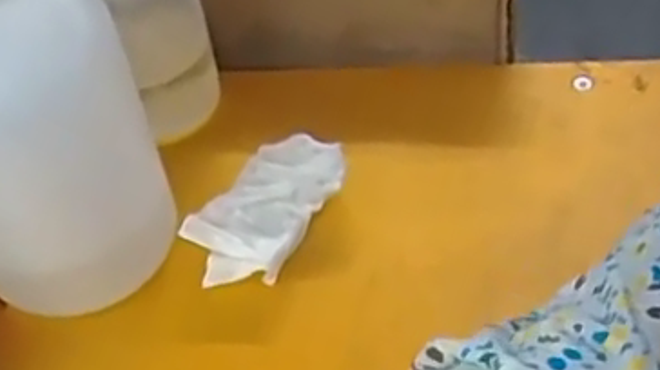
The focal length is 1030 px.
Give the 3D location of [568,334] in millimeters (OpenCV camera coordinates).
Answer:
(66, 41, 283)

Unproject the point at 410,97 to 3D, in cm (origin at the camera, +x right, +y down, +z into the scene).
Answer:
(3.8, -4.1, 48.3)

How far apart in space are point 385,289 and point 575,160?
0.11 m

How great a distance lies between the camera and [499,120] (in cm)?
46.9

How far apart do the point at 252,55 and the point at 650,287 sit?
0.27 meters

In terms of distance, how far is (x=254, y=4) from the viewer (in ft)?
1.65

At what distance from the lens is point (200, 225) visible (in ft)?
1.35

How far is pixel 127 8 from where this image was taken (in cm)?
45.1

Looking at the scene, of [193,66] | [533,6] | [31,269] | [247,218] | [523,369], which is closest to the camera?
[523,369]

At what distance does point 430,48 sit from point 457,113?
0.05 m

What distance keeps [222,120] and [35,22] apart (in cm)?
14.2

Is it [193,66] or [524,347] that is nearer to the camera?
[524,347]

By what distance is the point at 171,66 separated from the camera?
1.557 ft

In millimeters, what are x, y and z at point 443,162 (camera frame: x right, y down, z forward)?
(49, -10, 447)

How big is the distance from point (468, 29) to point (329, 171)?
4.64 inches

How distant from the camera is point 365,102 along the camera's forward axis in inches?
19.05

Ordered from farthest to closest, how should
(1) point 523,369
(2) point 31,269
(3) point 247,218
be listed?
(3) point 247,218 → (2) point 31,269 → (1) point 523,369

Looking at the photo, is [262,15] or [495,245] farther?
[262,15]

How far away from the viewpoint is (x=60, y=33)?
350 mm

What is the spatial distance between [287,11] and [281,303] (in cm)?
16.3

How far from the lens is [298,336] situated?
0.39m

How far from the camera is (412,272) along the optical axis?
16.06 inches

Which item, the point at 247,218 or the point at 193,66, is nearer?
the point at 247,218
